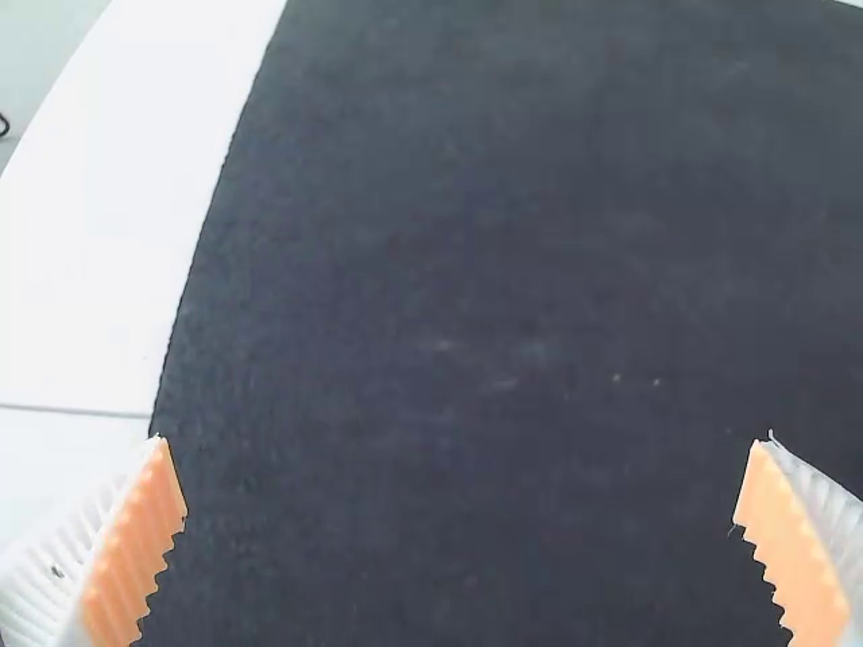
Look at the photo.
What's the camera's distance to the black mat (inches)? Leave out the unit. 18.8
